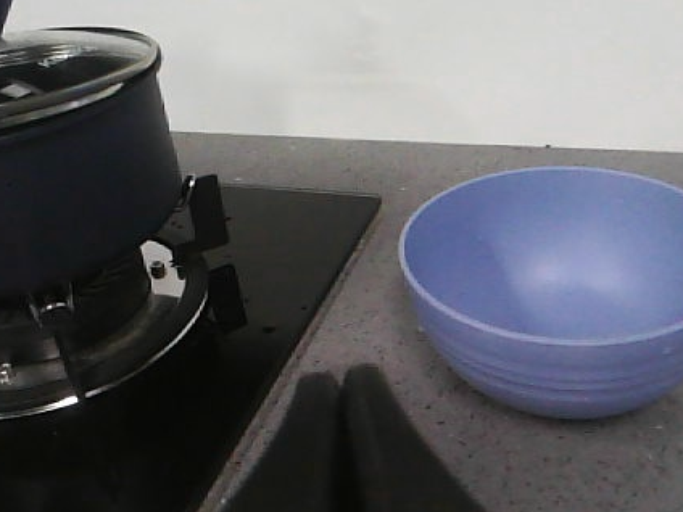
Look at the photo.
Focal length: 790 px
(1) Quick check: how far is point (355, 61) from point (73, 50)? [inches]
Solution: roughly 10.5 inches
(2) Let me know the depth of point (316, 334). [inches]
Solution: roughly 17.4 inches
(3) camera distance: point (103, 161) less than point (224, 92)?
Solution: yes
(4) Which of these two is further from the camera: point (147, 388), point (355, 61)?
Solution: point (355, 61)
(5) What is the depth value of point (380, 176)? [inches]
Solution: roughly 23.4 inches
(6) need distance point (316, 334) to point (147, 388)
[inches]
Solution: roughly 3.7 inches
